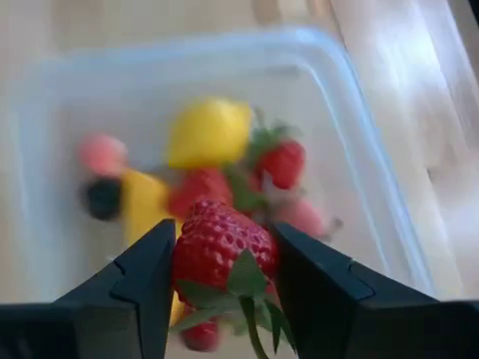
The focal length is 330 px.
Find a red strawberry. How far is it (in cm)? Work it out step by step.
Pixel: (204, 184)
Edges: (168, 200), (227, 183)
Size in the image = √((227 − 168)² + (200 − 183)²) = 61 px
Real size ≈ 3.4 cm
Distance from the camera = focal length × real size ÷ size in the image = 330 × 3.4 ÷ 61 = 18.4 cm
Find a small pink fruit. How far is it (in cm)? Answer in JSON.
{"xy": [104, 150], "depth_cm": 19.5}
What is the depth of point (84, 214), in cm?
19.6
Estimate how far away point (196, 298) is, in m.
0.09
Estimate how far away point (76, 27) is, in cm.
22.7
